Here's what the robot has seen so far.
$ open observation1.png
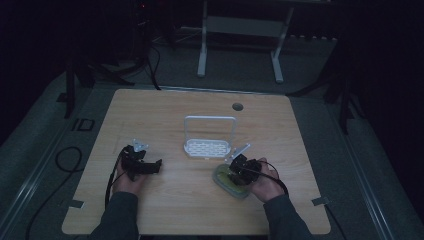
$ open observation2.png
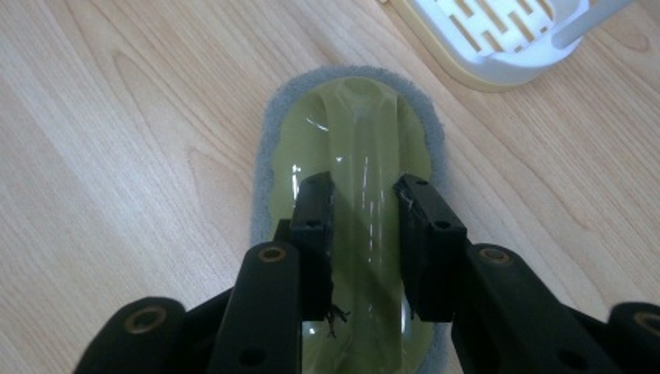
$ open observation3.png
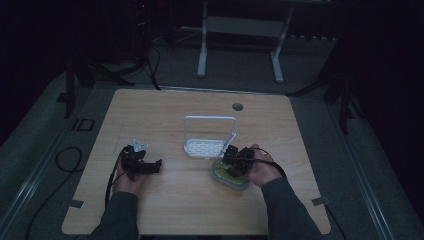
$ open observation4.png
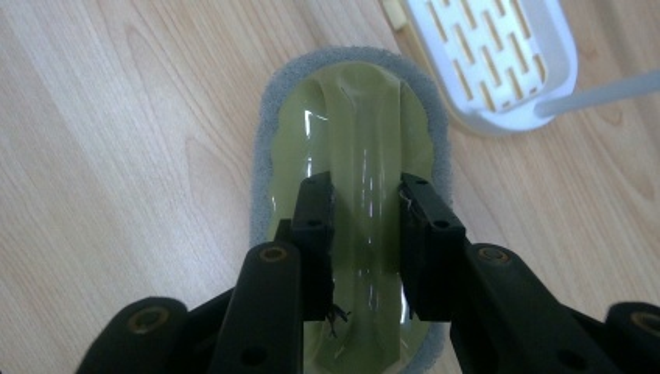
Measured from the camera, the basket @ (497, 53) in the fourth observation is 17.4 cm away.
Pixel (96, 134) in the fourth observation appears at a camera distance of 16.0 cm.
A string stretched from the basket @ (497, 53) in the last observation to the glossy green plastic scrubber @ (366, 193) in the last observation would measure 13.1 cm.
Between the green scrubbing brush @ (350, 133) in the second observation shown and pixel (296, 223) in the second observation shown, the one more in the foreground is pixel (296, 223) in the second observation shown.
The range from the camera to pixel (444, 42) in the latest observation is 16.9 cm.
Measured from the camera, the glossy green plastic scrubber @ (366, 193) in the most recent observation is 9.5 cm away.
